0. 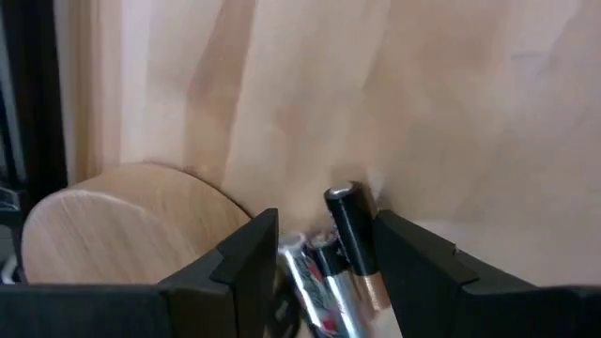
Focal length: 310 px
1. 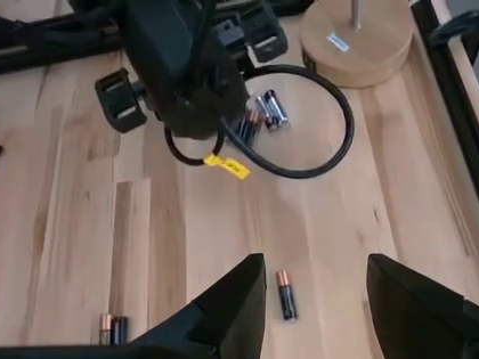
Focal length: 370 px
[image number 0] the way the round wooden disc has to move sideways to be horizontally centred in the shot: right.
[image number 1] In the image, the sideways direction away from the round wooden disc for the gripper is left.
